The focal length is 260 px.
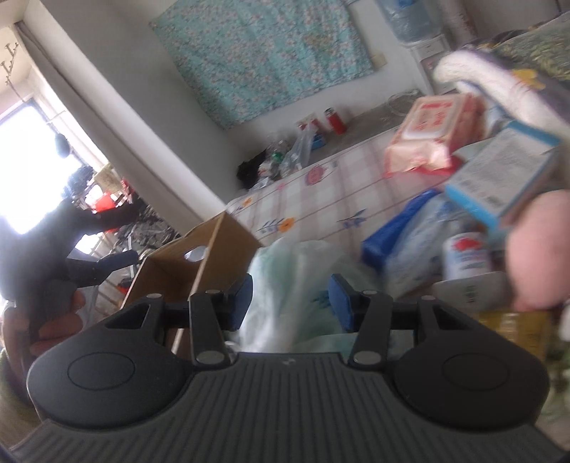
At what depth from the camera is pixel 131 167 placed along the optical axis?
59.74 inches

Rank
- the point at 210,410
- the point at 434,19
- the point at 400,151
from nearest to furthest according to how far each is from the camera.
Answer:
the point at 210,410 < the point at 400,151 < the point at 434,19

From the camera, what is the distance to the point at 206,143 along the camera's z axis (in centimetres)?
175.7

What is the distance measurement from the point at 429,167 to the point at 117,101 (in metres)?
1.661

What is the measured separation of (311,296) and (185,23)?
1.957 meters

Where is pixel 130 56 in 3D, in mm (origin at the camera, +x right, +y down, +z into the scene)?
(-1058, -1080, 1333)

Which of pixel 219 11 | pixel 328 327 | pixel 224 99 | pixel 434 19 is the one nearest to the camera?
pixel 328 327

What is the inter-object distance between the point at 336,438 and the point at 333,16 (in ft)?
5.862

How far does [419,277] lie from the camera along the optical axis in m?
0.238

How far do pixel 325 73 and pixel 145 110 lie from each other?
3.801 ft

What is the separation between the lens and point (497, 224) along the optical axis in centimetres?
15.9

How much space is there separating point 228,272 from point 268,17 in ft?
5.378

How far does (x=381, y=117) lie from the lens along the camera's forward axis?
4.988 ft

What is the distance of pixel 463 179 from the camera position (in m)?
0.205

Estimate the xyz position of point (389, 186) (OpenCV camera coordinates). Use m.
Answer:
(0.161, -0.049, 0.400)

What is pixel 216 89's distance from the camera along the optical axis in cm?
170.4

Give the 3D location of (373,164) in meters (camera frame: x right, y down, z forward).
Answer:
(0.156, -0.096, 0.463)

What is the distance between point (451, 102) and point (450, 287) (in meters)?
0.314

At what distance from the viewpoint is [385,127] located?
4.667 feet

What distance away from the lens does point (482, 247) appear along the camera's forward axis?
0.203 metres

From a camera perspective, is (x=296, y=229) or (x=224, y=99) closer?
(x=296, y=229)

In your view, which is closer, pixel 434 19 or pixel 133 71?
pixel 434 19

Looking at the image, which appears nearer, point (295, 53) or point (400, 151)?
point (400, 151)
